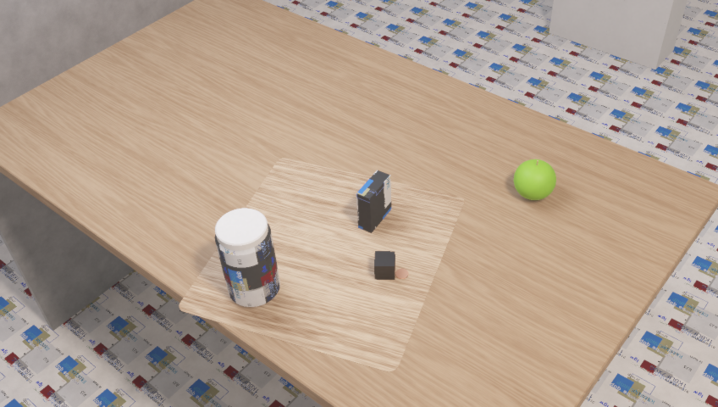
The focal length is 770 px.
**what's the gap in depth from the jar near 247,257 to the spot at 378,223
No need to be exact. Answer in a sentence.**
It's 0.2 m farther away.

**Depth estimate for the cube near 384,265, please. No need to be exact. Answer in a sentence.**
The cube near 384,265 sits about 1.3 m away.

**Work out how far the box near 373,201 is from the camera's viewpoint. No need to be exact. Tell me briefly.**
Roughly 1.3 m from the viewpoint.

